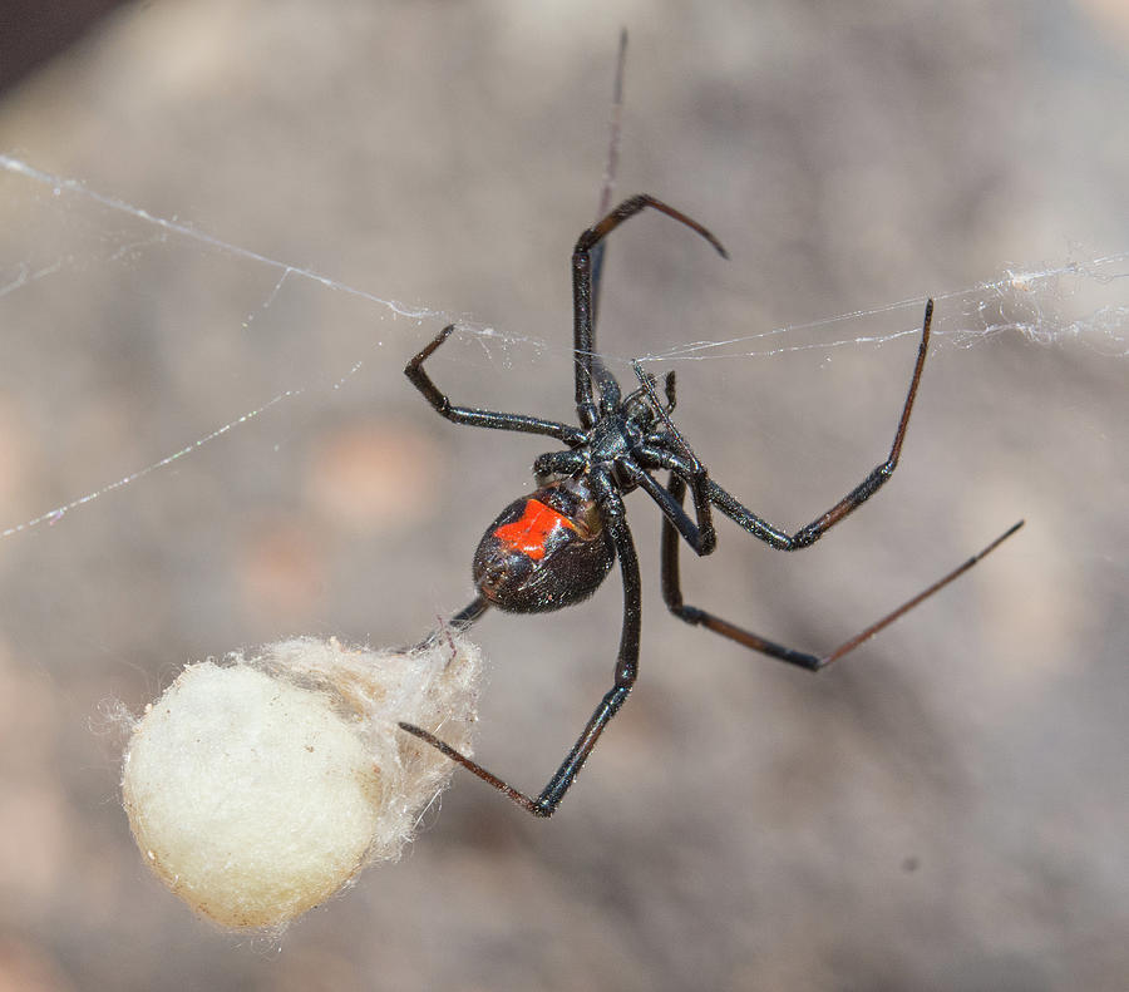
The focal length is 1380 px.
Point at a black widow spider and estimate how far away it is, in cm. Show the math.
Pixel: (596, 517)
Edge pixels: (526, 808), (711, 236)
Span in the image = √((711 - 526)² + (808 - 236)²) = 601 px
Real span ≈ 3.5 cm
Distance from the camera = focal length · real span / span in the image = 1380 · 3.5 / 601 = 8.0 cm
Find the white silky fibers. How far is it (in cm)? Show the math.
Pixel: (292, 769)
Edge pixels: (142, 852), (481, 666)
Span in the image = √((481 - 142)² + (852 - 666)²) = 387 px
Real span ≈ 1.9 cm
Distance from the camera = focal length · real span / span in the image = 1380 · 1.9 / 387 = 6.8 cm
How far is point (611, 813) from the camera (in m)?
0.11
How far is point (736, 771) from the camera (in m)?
0.11
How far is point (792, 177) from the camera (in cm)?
11.3
